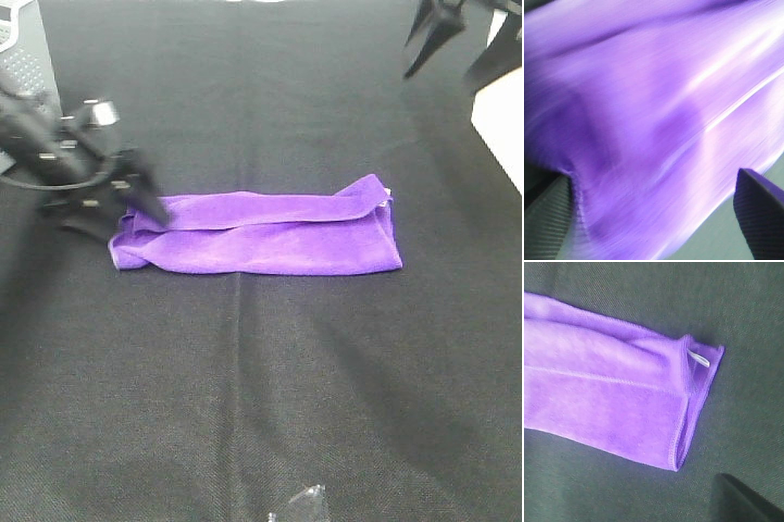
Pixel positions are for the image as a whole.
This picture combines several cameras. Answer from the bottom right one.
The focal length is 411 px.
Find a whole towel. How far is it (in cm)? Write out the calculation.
Pixel: (579, 377)
Opposite edges: (554, 434), (588, 311)
Size in pixels = sqrt((588 - 554)**2 + (434 - 311)**2) = 128 px
Actual size ~ 10.7 cm
Distance = focal length * actual size / size in pixels = 411 * 10.7 / 128 = 34.4 cm
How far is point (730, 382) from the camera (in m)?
0.309
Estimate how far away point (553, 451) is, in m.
0.360
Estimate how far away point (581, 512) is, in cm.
35.8
